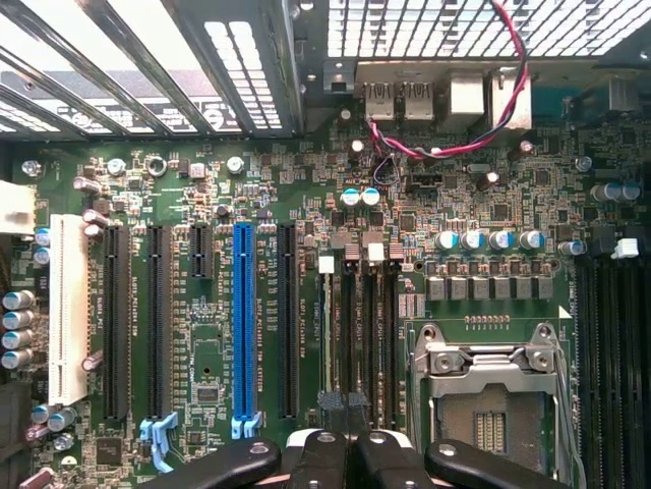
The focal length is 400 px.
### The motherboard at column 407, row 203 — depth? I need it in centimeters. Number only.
19.7

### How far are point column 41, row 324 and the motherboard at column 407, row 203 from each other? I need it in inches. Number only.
7.4

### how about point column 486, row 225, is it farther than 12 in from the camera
No.

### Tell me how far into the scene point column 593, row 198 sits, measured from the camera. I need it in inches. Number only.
7.8

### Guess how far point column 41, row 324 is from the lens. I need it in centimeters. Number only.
19.3

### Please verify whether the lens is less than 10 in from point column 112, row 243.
Yes.

